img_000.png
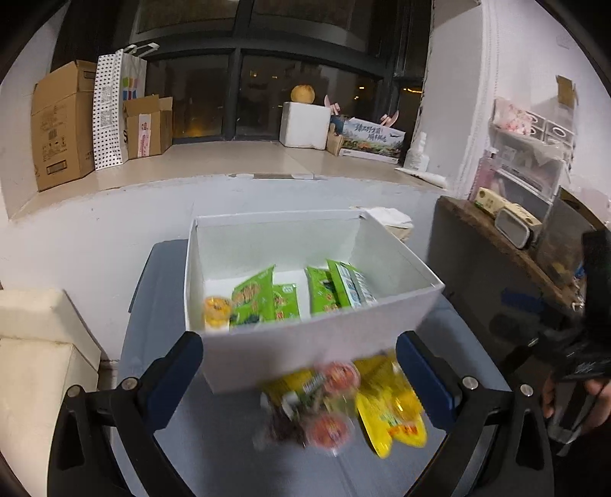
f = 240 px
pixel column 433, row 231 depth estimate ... 771mm.
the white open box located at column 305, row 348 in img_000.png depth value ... 216mm.
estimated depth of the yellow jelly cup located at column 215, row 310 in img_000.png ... 294mm.
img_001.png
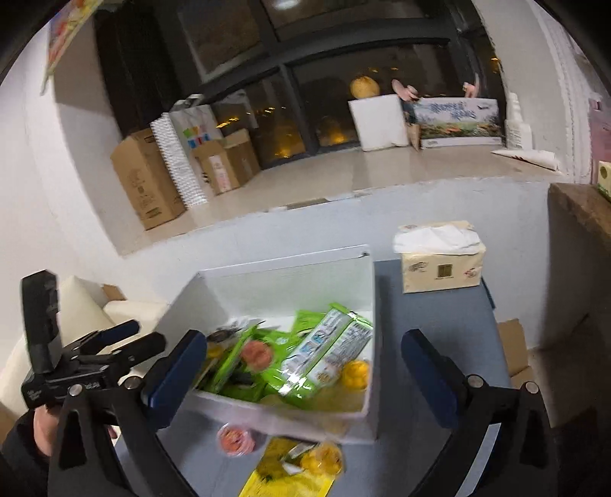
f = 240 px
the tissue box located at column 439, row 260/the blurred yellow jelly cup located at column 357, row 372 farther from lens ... The tissue box.
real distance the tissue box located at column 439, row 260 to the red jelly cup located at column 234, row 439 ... 352mm.
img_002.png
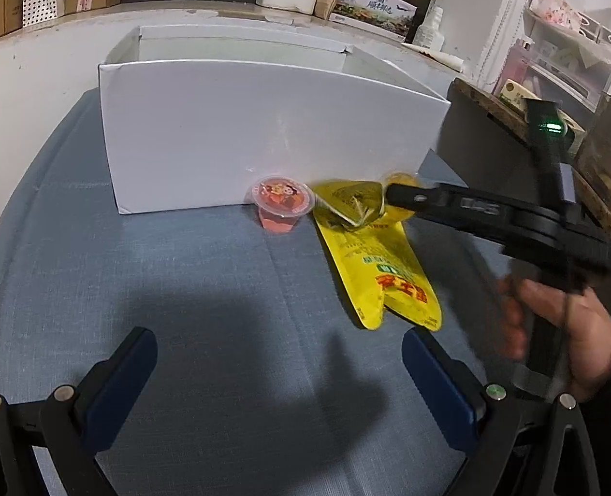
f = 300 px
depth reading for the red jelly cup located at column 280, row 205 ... 211mm.
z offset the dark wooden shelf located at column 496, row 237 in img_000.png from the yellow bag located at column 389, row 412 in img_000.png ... 273mm.
